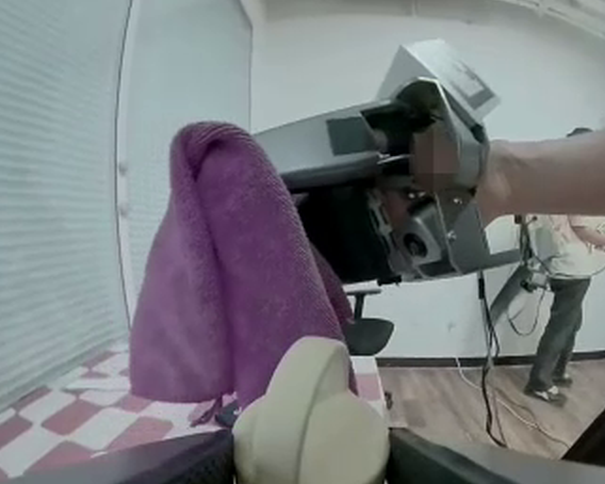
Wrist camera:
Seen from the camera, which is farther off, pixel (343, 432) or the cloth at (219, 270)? The cloth at (219, 270).
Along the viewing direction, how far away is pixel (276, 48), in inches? 70.7 in.
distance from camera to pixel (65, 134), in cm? 50.6 cm.
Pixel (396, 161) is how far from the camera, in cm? 14.5 cm.
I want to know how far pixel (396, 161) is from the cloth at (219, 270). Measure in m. 0.104 m.
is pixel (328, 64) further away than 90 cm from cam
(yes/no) Yes.
